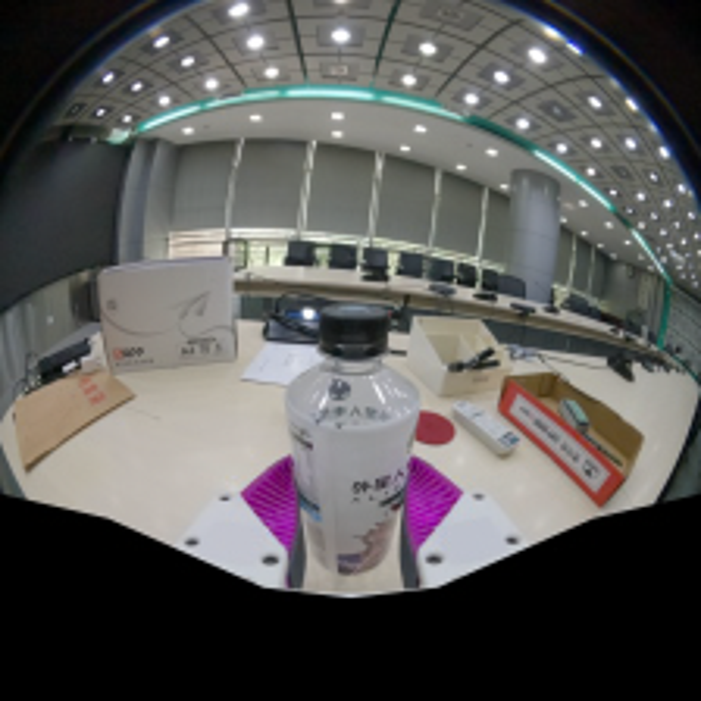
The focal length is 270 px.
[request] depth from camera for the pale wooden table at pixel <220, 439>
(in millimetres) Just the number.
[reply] 337
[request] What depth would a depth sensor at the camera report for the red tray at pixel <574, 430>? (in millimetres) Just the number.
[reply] 313
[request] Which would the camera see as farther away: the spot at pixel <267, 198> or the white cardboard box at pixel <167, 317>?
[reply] spot at pixel <267, 198>
